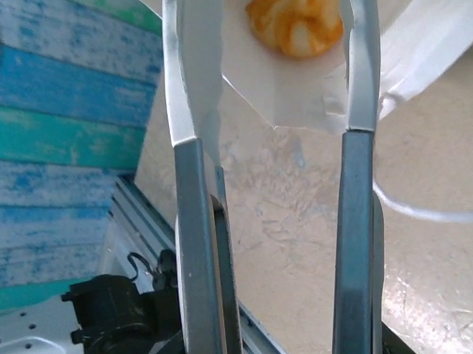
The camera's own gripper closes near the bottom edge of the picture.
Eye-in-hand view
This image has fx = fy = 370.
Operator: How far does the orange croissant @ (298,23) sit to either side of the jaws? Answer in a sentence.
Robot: In the left-right direction, the orange croissant @ (298,23) is displaced from the claw by 0.9 cm right.
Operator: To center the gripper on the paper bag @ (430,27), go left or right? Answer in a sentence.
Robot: To bring the tool in line with the paper bag @ (430,27), nudge it right.
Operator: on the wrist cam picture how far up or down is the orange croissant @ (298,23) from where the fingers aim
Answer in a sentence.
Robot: In the wrist camera image, the vertical offset of the orange croissant @ (298,23) from the gripper's pointing line is 7.2 cm up.
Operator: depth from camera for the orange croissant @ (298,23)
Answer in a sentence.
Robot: The z-distance from the camera to the orange croissant @ (298,23) is 23.9 cm.
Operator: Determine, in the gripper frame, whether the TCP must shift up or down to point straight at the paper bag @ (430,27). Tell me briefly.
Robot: You'd move up.
